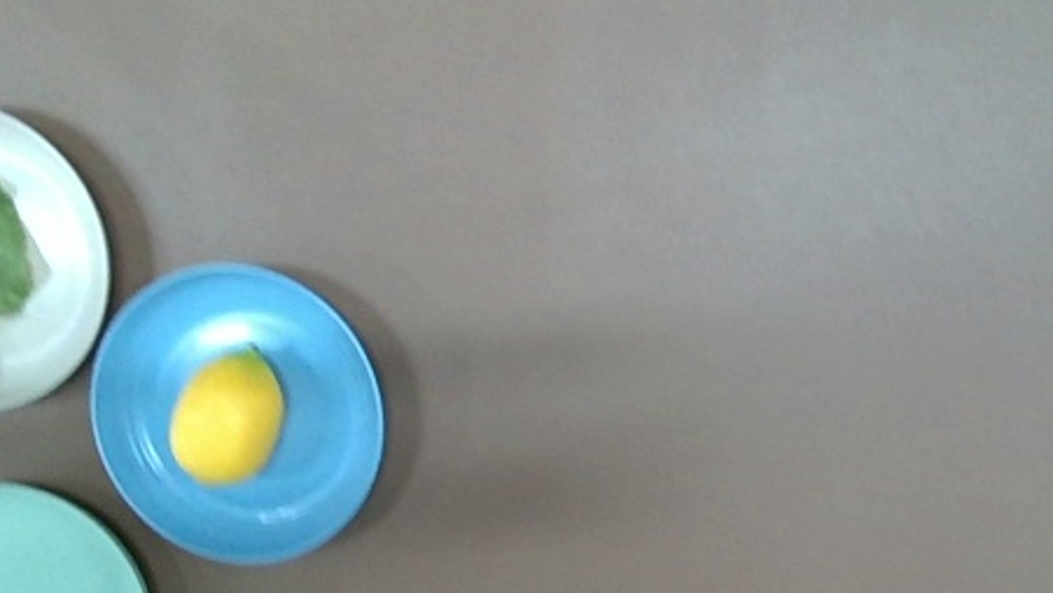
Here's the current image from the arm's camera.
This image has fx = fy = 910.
Query: Would the gripper need to open less wide for the blue plate at x=201, y=314 than for the lemon?
Result: no
Query: Which would take more wrapping paper to cover completely, the lemon or the blue plate at x=201, y=314?
Result: the blue plate
Query: Turning the picture 90 degrees clockwise into portrait, which half would hold the lemon, the bottom or top?
Result: top
Query: In a left-to-right mirrored copy of this picture, which half holds the blue plate at x=201, y=314: left or right?
Result: right
